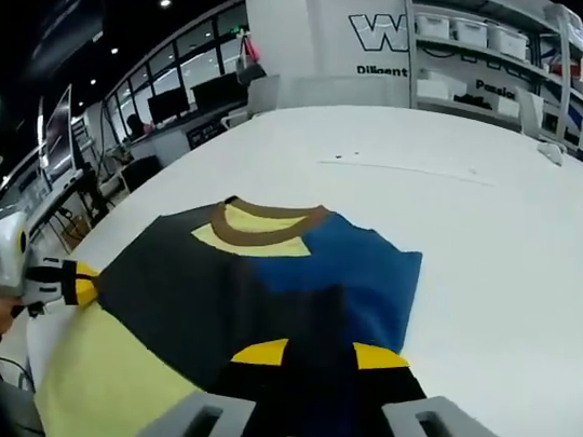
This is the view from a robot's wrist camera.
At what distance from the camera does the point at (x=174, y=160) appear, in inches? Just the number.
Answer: 78.6
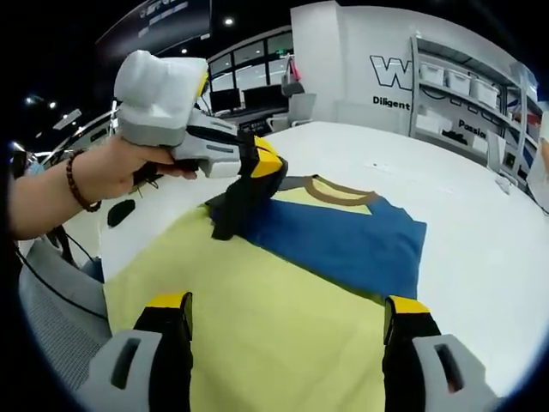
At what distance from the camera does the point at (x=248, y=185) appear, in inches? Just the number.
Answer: 8.3
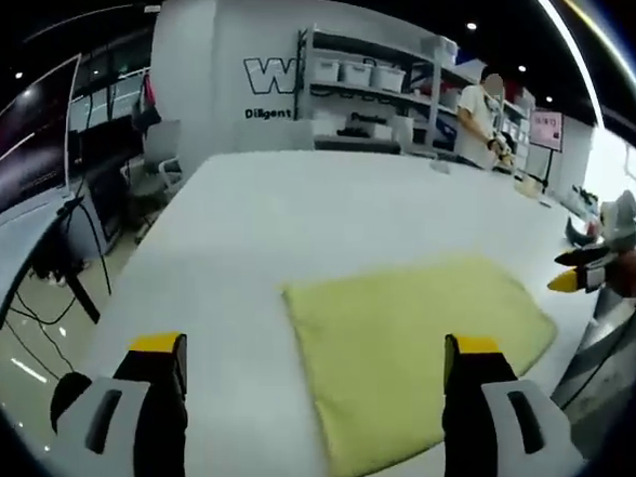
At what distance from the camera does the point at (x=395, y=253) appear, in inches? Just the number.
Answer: 13.9
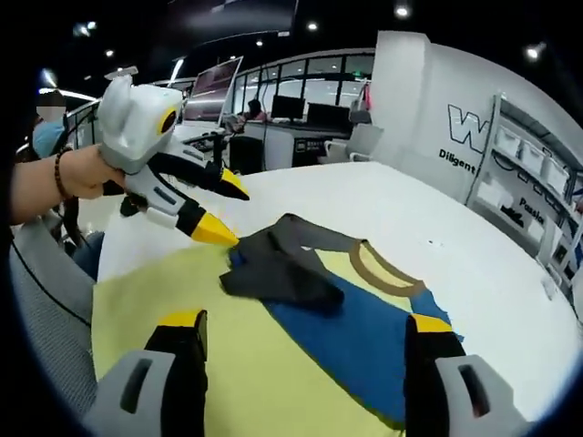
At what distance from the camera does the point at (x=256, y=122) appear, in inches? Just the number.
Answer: 92.1
